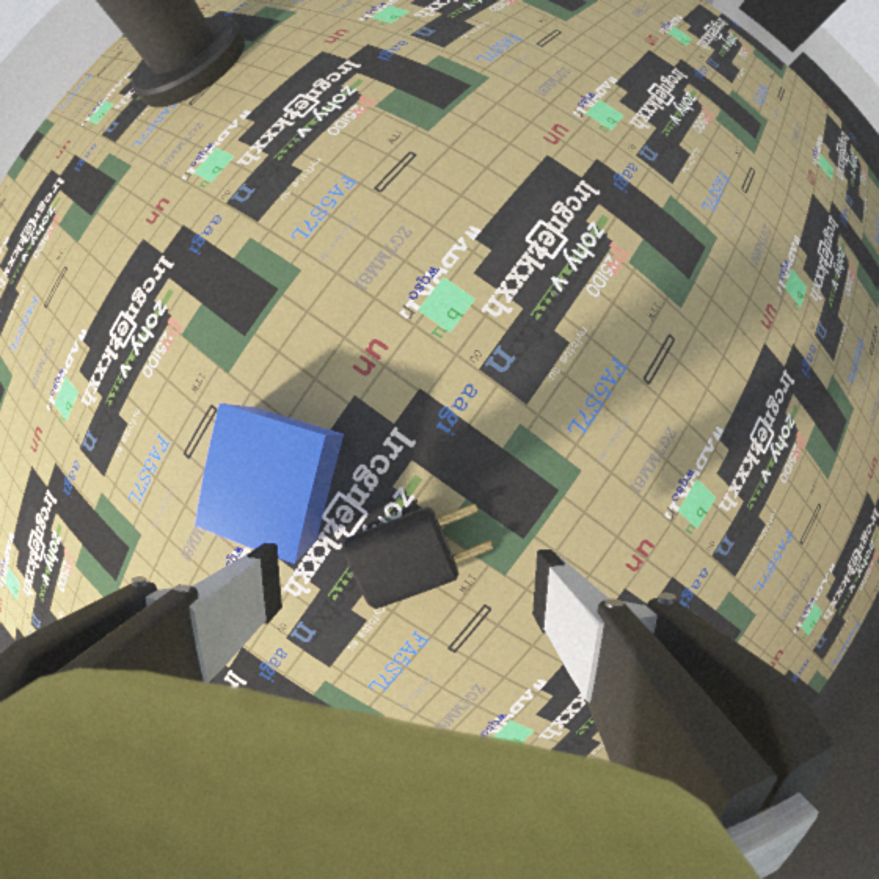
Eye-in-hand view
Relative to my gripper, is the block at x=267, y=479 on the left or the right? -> left
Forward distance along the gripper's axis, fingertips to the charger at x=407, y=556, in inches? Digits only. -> 1.3
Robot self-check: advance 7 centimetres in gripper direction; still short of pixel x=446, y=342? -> no
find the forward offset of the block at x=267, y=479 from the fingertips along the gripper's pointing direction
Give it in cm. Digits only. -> 1.6
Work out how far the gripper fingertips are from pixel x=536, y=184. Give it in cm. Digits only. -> 20.6
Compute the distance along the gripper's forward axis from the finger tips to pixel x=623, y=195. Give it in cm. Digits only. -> 5.2
